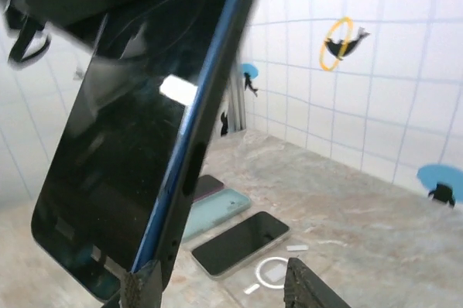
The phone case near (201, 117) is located 5 centimetres from the end effector's fingertips.
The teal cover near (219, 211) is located 44 centimetres from the end effector's fingertips.
